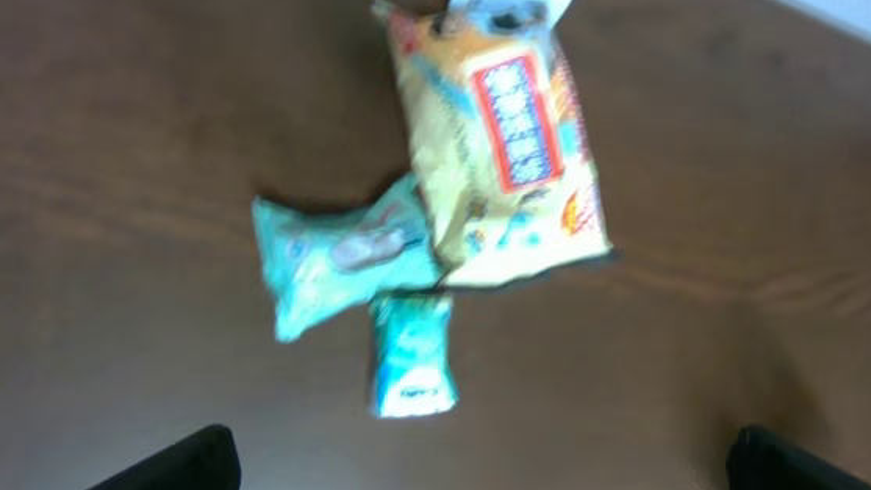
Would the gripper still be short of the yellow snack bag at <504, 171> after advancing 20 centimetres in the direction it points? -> Yep
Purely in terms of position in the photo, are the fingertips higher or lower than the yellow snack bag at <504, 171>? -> Lower
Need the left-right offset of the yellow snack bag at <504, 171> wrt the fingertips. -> Right by 1.7 centimetres
